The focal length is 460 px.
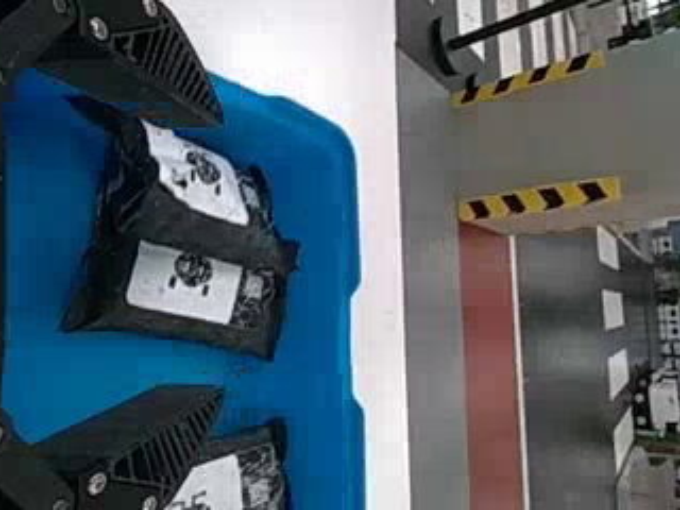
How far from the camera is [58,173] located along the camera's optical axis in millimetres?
267

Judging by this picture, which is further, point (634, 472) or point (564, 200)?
point (634, 472)

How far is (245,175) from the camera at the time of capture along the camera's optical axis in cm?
32.9

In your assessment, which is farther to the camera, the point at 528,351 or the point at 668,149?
the point at 528,351

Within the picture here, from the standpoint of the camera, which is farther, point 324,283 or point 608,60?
point 608,60

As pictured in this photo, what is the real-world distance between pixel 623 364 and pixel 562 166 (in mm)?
6203

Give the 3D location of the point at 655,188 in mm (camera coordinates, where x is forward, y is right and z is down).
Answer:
(1826, 1348, -288)

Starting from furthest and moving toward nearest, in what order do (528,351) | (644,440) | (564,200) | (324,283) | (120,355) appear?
(644,440) → (528,351) → (564,200) → (324,283) → (120,355)

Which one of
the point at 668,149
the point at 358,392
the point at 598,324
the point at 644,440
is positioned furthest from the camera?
the point at 644,440

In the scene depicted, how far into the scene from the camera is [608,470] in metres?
5.12

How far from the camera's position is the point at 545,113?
2.16 meters

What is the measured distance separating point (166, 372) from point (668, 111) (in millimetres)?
2238

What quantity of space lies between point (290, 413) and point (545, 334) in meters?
3.77

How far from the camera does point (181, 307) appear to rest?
284mm

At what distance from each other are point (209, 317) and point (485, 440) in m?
2.67

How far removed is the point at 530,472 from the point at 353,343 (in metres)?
3.27

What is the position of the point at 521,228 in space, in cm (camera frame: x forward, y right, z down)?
(272.4, 111.4, -16.4)

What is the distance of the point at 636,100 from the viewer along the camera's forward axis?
1.89 meters

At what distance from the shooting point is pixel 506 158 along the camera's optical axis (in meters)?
2.26

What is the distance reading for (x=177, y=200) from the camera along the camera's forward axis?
0.816 ft

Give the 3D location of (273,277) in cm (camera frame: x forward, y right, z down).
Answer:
(33.8, -4.7, 1.6)

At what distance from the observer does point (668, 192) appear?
1865 millimetres

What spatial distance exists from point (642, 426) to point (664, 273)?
18.124 feet
